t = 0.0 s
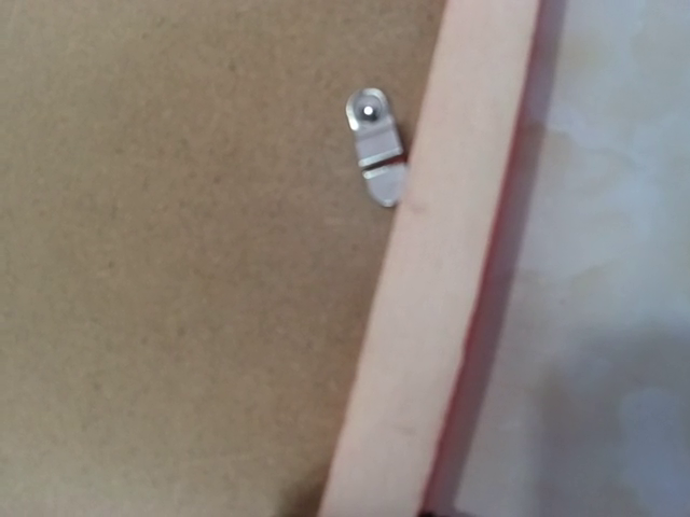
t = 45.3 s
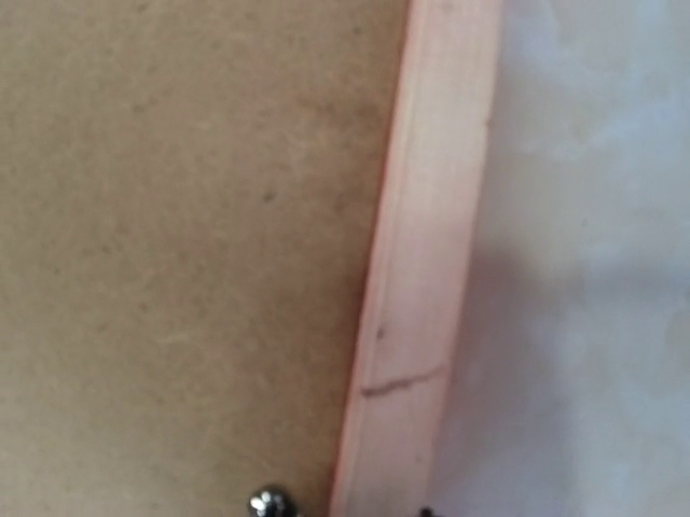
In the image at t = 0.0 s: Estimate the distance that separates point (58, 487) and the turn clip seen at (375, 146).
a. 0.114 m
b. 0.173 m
a. 0.114 m

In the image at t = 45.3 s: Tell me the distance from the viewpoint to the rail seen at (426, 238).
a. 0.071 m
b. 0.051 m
a. 0.071 m

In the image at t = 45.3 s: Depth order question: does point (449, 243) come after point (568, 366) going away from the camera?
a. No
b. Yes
a. No

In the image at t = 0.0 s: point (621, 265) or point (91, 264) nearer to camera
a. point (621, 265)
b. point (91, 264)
a. point (621, 265)

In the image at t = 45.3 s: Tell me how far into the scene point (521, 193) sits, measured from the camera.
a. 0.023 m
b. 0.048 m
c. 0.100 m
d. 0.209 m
c. 0.100 m

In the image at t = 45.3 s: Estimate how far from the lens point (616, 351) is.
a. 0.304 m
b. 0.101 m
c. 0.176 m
b. 0.101 m

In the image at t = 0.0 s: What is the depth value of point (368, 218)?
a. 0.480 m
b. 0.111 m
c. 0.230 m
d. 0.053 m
b. 0.111 m

